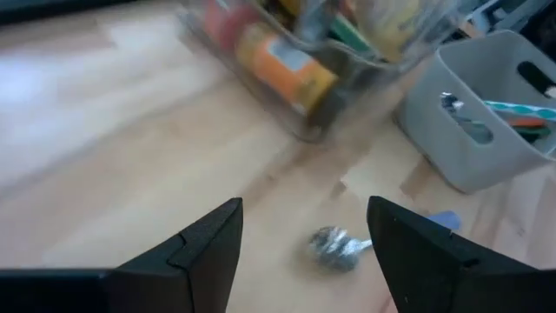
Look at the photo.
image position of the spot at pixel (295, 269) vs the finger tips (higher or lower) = lower
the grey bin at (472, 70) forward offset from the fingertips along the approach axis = 29.3 cm
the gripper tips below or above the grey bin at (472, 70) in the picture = below
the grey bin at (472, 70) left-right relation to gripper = right
